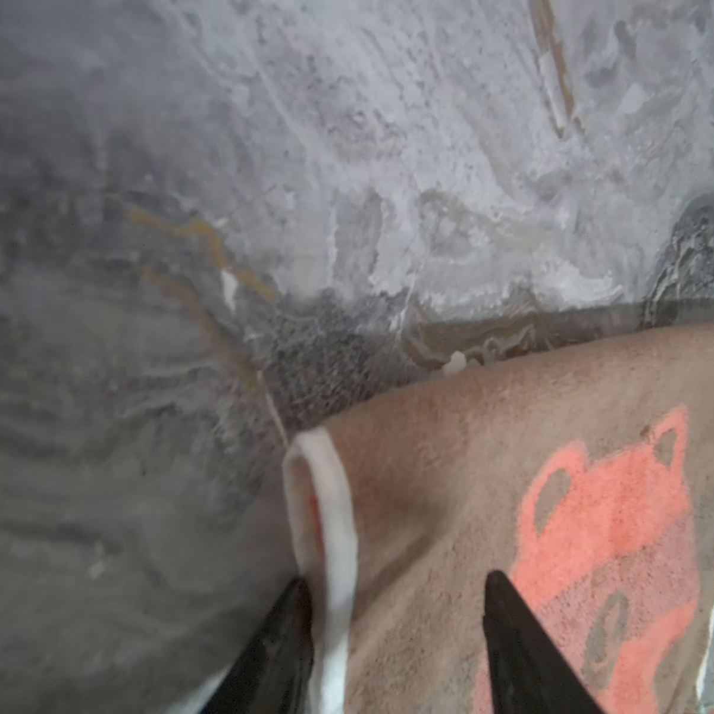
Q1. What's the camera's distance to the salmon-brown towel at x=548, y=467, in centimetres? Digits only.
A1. 13.1

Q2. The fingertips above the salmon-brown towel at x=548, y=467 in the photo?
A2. no

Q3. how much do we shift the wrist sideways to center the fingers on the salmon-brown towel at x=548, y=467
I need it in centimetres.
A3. 5.1 right

